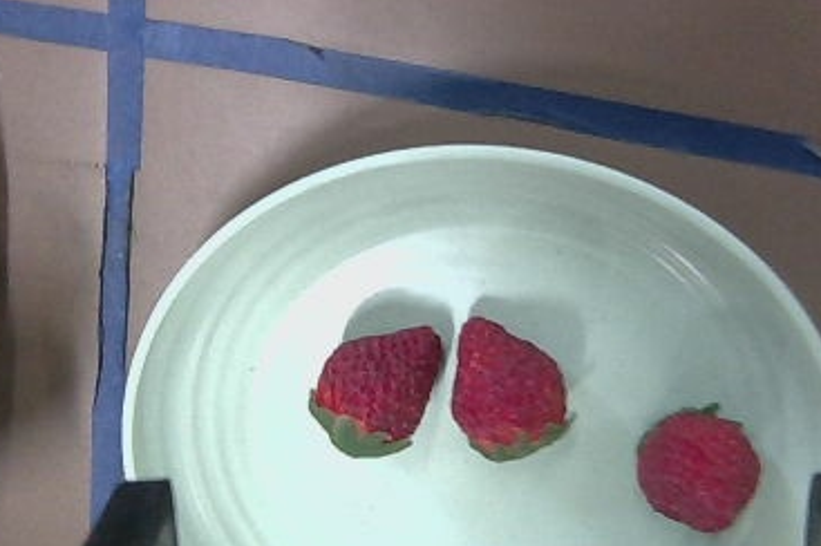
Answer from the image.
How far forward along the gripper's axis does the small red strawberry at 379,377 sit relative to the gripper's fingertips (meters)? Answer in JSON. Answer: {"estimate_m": 0.107}
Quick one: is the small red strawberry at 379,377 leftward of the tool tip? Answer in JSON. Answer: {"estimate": true}
